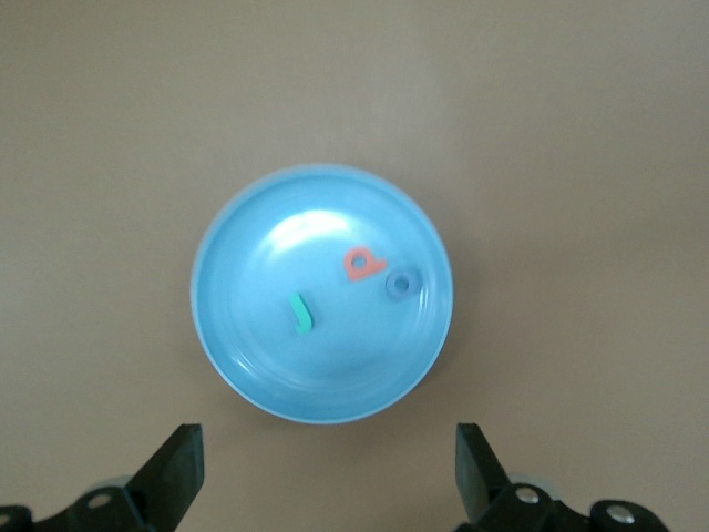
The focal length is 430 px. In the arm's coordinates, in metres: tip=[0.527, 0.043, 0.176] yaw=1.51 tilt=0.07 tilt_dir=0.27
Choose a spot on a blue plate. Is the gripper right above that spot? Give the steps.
Blue plate: pixel (324, 282)
Where the gripper would land: (339, 313)
Offset right in the picture ≈ -0.013 m
Offset up in the picture ≈ 0.025 m
Picture right, in the arm's axes = (cos(yaw), sin(yaw)) = (cos(1.51), sin(1.51)) = (0.061, 0.998)
Picture up, in the arm's axes = (-sin(yaw), cos(yaw)) = (-0.998, 0.061)
Move = offset right × picture right + offset up × picture up = -0.013 × (0.061, 0.998) + 0.025 × (-0.998, 0.061) = (-0.026, -0.011) m
Target = tip + move = (0.527, 0.043) + (-0.026, -0.011) = (0.501, 0.032) m
Length of the move = √((-0.026)² + (-0.011)²) = 0.028 m
Lined up (within 0.02 m)? 0.028 ≥ 0.02, so no
